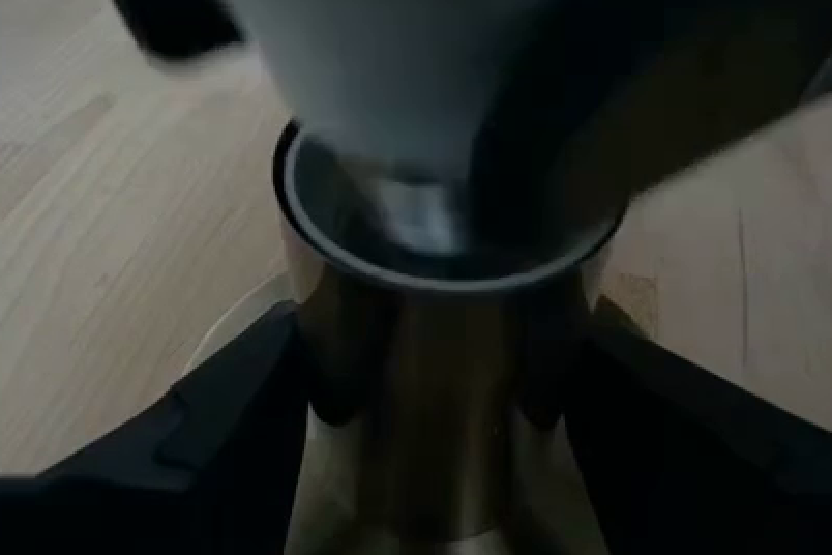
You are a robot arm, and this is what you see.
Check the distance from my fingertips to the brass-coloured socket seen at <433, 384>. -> 0.029 metres
